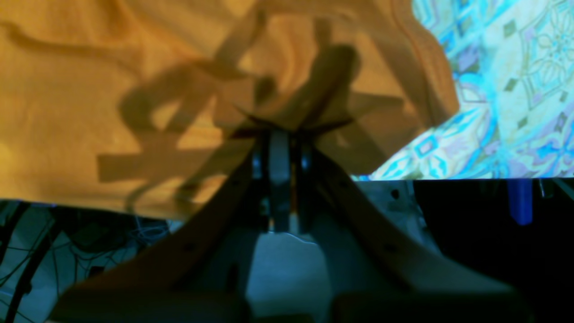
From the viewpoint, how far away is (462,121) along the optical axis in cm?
14.7

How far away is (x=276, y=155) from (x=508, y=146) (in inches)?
6.66

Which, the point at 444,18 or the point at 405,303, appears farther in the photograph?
the point at 444,18

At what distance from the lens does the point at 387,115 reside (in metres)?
0.122

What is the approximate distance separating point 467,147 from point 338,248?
0.448 ft

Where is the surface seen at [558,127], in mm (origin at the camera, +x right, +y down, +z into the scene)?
(187, -24, 166)

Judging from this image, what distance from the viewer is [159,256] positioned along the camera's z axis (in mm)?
55

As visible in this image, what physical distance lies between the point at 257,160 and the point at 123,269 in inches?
2.22

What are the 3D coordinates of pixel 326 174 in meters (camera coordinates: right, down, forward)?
(0.014, 0.004, 0.088)

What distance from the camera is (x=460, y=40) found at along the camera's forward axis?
0.119 metres

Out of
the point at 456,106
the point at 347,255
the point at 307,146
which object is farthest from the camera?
the point at 456,106

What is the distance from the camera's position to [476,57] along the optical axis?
12.5 cm

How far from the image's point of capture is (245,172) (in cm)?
9.2

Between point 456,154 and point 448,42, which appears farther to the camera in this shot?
point 456,154

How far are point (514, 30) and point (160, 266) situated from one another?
0.180 meters

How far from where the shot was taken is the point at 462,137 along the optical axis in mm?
154

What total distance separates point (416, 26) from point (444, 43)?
0.021 meters

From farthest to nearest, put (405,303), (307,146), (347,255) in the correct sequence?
(307,146) > (347,255) > (405,303)

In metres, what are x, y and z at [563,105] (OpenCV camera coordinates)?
(0.179, -0.037, 0.156)

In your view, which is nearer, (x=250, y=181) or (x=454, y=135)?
(x=250, y=181)

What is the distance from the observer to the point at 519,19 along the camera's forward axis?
11.9cm

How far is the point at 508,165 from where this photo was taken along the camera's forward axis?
176mm
